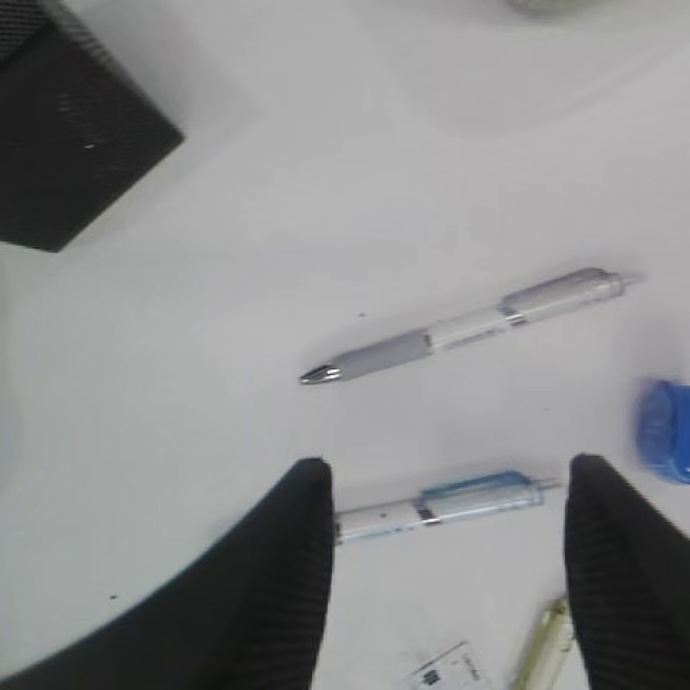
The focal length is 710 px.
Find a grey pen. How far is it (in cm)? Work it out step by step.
Pixel: (467, 325)
Edges: (299, 379), (629, 273)
Size in the image = √((629 - 299)² + (379 - 273)²) = 347 px
Actual size ≈ 14.5 cm
Distance from the camera = focal length · actual size / size in the image = 710 · 14.5 / 347 = 29.7 cm
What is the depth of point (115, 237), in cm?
29.1
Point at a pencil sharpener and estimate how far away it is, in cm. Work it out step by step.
Pixel: (676, 427)
Edges: (676, 383), (676, 483)
Size in the image = 483 - 383 = 100 px
Actual size ≈ 3.8 cm
Distance from the camera = focal length · actual size / size in the image = 710 · 3.8 / 100 = 27.0 cm
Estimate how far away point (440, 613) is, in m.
0.295
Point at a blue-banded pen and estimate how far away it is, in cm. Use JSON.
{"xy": [444, 503], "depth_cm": 28.8}
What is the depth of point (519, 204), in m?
0.299
